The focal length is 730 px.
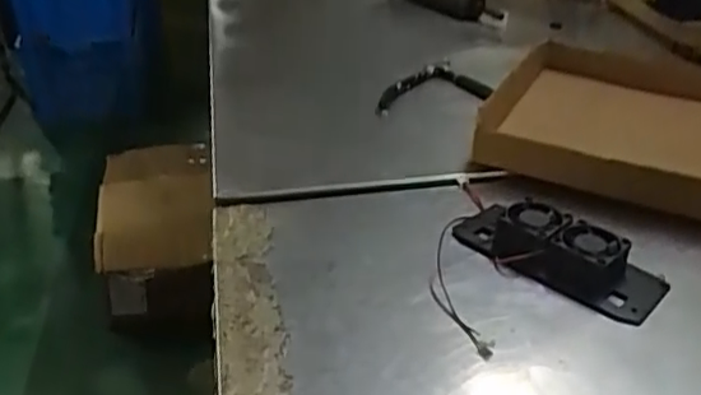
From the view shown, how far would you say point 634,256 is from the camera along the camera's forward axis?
493 mm

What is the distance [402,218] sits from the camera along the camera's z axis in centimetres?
54.0

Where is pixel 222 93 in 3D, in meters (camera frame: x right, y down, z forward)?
(-0.177, -0.144, 1.004)

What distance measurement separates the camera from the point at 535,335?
42.8cm

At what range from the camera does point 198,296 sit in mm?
1566

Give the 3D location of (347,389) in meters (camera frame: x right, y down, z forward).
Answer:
(-0.002, 0.104, 0.393)

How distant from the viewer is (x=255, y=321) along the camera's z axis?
1.454 feet

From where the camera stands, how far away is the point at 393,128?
29.69 inches

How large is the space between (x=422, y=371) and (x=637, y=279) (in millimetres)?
167

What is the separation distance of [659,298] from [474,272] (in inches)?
4.60

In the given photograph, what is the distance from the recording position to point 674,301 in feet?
1.505

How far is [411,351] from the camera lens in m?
0.422

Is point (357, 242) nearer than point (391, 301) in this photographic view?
No

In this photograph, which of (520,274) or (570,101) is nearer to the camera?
(520,274)

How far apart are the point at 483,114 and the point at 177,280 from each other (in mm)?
1106

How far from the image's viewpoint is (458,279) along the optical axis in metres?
0.479

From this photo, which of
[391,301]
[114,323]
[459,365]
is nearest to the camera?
[459,365]

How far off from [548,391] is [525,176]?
0.222 metres

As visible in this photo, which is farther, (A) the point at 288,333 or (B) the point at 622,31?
(B) the point at 622,31

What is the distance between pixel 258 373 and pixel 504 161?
0.278m

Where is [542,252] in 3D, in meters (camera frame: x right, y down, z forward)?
(0.126, 0.037, 0.479)

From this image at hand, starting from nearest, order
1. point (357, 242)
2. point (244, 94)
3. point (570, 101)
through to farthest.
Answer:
point (357, 242), point (570, 101), point (244, 94)

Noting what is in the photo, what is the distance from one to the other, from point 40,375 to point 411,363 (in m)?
1.345
